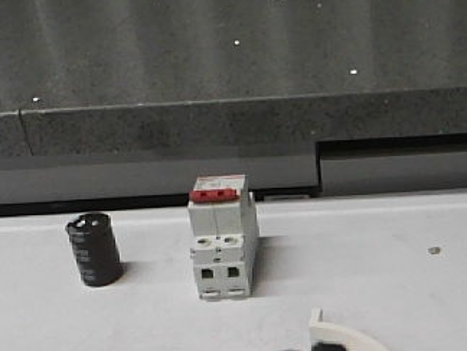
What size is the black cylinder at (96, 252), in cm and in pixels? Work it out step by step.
Actual span ≈ 5.3 cm
Endpoints: (84, 213), (106, 285)
Span in the image = sqrt((106 - 84)^2 + (285 - 213)^2) = 75 px
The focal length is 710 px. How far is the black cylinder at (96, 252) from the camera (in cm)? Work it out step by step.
Distance = focal length * actual span / span in the image = 710 * 5.3 / 75 = 50.2 cm
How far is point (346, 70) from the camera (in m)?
0.581
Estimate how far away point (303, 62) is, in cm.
61.0
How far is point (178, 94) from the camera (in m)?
0.558
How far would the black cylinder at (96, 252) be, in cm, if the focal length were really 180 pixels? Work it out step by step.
Distance = focal length * actual span / span in the image = 180 * 5.3 / 75 = 12.7 cm
